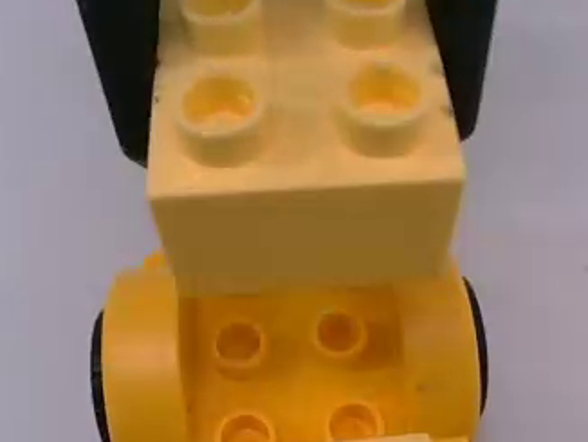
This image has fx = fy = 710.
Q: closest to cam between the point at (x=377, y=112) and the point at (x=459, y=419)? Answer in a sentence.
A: Of the point at (x=459, y=419) and the point at (x=377, y=112), the one nearer the lens is the point at (x=377, y=112).
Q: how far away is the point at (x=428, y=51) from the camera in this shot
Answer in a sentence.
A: Seen from the camera, the point at (x=428, y=51) lies at a depth of 79 millimetres.
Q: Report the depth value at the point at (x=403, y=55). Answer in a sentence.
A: The point at (x=403, y=55) sits 79 millimetres from the camera.
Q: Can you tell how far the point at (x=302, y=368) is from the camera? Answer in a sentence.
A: The camera sees the point at (x=302, y=368) at a depth of 109 millimetres.
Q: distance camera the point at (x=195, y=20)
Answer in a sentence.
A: The distance between the camera and the point at (x=195, y=20) comes out to 79 millimetres.
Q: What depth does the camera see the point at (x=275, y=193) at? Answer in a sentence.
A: The estimated depth of the point at (x=275, y=193) from the camera is 70 millimetres.
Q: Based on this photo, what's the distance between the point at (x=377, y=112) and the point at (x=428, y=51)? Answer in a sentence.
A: The point at (x=377, y=112) and the point at (x=428, y=51) are 10 millimetres apart.
